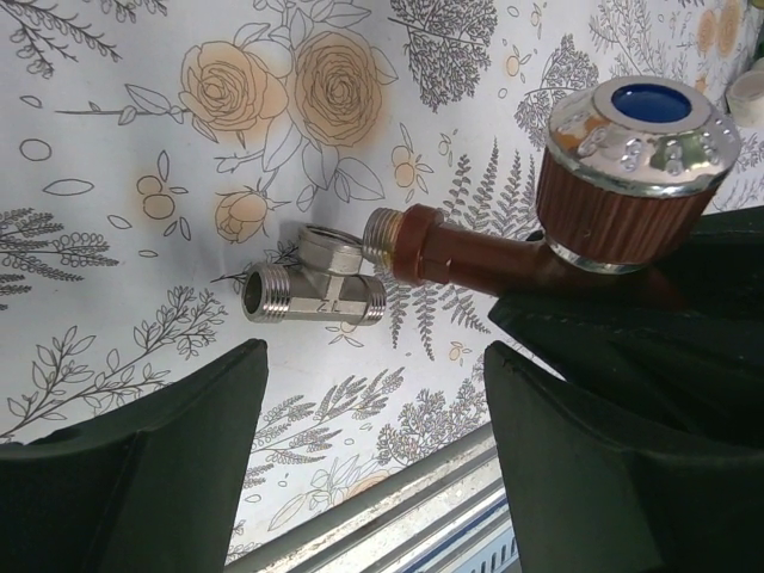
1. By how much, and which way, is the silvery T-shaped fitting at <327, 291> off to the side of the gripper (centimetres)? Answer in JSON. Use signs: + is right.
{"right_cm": -1.6}
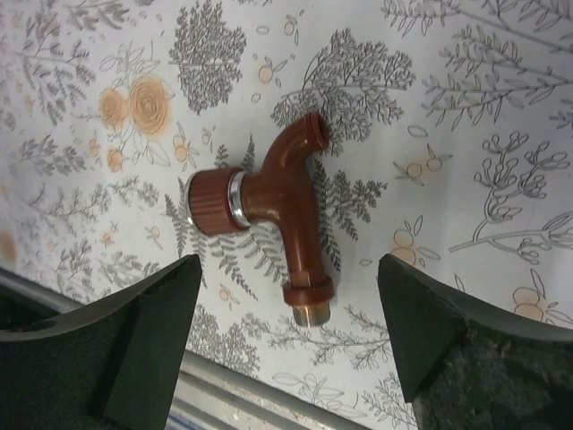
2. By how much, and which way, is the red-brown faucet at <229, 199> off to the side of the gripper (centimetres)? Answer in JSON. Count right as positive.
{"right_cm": -3.0}
